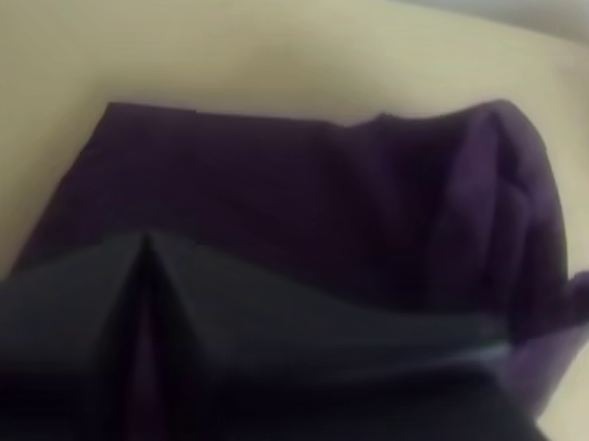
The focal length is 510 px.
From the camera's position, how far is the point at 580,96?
34.0 cm

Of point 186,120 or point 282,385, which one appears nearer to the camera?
point 282,385

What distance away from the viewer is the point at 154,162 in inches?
10.16

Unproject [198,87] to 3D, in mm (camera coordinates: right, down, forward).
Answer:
(-66, -92, 338)

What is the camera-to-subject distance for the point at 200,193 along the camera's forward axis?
0.817 ft

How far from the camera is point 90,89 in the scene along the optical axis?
338 mm

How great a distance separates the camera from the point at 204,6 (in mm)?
387

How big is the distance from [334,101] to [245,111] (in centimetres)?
6.0

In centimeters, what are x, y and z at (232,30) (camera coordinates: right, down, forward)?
(-4.5, -14.7, 37.1)

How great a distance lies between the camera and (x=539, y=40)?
0.37m

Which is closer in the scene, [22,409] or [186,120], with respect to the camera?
[22,409]

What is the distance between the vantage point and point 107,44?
1.188 ft

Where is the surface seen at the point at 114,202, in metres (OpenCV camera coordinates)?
(-0.090, -0.008, 0.244)

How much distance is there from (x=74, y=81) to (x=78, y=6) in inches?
4.02

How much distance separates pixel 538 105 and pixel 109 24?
1.137 feet

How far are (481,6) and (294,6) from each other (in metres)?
0.25

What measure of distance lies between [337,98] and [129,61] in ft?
0.52

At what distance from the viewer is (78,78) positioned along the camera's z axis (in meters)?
0.34

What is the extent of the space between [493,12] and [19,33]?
1.608 feet

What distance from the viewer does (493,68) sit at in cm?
35.2
